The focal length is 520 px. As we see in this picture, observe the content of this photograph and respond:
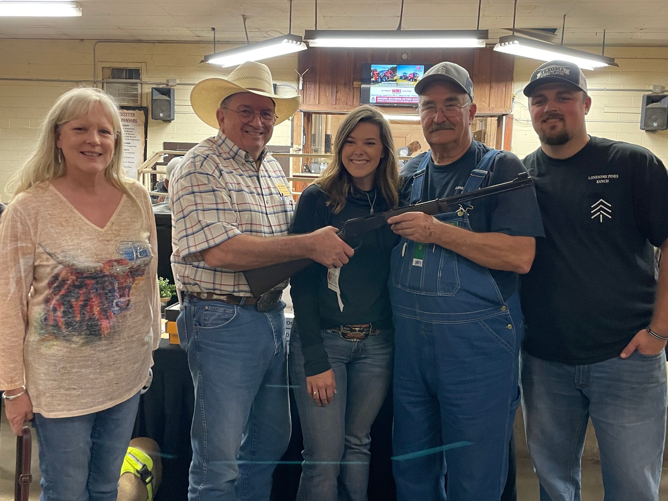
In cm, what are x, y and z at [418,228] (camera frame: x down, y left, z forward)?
(-7, -26, 159)

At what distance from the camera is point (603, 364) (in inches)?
64.8

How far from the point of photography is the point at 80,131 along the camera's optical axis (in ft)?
4.86

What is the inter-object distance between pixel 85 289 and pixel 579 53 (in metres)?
6.39

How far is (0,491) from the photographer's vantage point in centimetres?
254

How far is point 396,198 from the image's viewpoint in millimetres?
1799

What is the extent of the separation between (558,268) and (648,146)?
7007mm

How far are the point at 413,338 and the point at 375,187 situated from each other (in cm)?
54

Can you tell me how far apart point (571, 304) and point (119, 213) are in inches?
56.8

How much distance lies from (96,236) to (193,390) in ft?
2.98

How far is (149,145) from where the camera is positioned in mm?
8008

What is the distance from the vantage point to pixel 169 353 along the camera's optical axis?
216 centimetres

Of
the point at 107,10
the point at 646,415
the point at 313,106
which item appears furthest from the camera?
the point at 313,106

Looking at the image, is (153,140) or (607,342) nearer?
(607,342)

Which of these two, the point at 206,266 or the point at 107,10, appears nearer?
the point at 206,266

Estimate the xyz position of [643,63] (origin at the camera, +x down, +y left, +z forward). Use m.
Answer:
(-2.62, -4.32, 7.31)

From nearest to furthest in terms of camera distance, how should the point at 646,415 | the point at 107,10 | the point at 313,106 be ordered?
1. the point at 646,415
2. the point at 107,10
3. the point at 313,106

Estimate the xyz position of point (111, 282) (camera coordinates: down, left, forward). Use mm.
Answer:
(95, 659, 1538)

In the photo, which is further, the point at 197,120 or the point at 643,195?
the point at 197,120

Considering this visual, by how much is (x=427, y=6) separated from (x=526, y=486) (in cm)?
517

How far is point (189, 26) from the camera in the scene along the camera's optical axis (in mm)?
7017

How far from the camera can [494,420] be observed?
1628mm

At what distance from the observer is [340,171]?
177 centimetres
